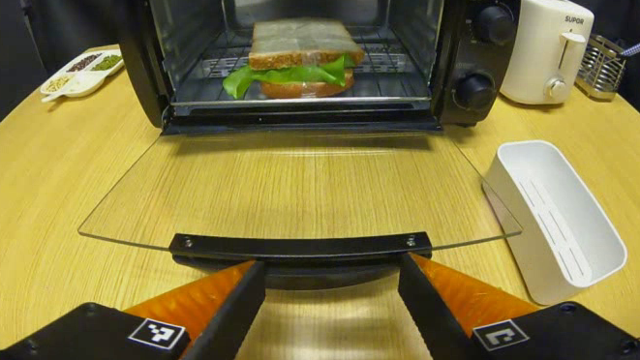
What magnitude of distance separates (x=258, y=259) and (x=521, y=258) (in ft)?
0.593

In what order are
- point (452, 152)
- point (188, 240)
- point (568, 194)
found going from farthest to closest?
point (452, 152), point (568, 194), point (188, 240)

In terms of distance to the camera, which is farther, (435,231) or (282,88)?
(282,88)

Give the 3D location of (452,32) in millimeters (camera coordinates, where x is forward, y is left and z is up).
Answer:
(196, -103, 126)

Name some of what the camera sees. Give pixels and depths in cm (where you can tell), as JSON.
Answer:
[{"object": "sandwich", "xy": [301, 59], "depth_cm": 25.0}, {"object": "white oblong tray", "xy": [555, 220], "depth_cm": 20.2}, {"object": "black electric oven", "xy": [478, 55], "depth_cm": 20.9}, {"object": "white toaster", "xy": [546, 48], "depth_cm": 24.4}, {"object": "metal rack", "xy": [601, 65]}]

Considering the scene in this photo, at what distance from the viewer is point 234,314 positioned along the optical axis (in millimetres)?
110

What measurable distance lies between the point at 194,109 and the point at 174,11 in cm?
11.5

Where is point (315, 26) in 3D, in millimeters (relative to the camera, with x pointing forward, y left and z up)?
(289, 7, 182)

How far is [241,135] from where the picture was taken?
1.007ft

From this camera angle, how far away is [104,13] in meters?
0.480

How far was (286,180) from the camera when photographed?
26.5 centimetres

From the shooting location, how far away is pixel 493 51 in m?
0.204

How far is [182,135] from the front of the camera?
30.7 cm

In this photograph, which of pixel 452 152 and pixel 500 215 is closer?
pixel 500 215

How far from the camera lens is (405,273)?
14.4 cm

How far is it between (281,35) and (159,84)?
134 millimetres

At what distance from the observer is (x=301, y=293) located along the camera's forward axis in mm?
197

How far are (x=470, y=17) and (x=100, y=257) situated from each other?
367 millimetres
